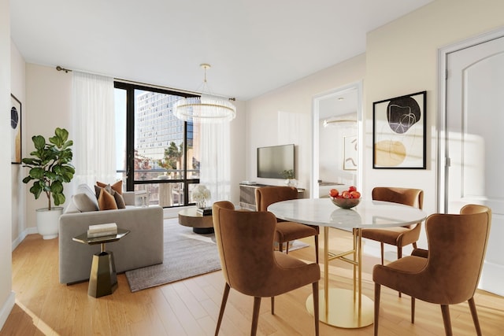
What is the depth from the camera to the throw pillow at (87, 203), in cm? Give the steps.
Opposite edges: (73, 203), (96, 203)
Real size parallel to the image plane ≈ 23.8 cm
Apparent size = 96 - 73 = 23 px
Focal length ≈ 250 px
Depth = focal length · real size / apparent size = 250 · 23.8 / 23 = 258.7 cm
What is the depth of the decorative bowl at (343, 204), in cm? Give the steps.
Opposite edges: (331, 200), (360, 201)
Real size parallel to the image plane ≈ 21.1 cm
Apparent size = √((360 - 331)² + (201 - 200)²) = 29 px
Depth = focal length · real size / apparent size = 250 · 21.1 / 29 = 181.9 cm
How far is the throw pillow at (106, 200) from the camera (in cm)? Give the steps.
Opposite edges: (105, 188), (105, 210)
Real size parallel to the image plane ≈ 25.0 cm
Apparent size = 210 - 188 = 22 px
Depth = focal length · real size / apparent size = 250 · 25.0 / 22 = 284.1 cm
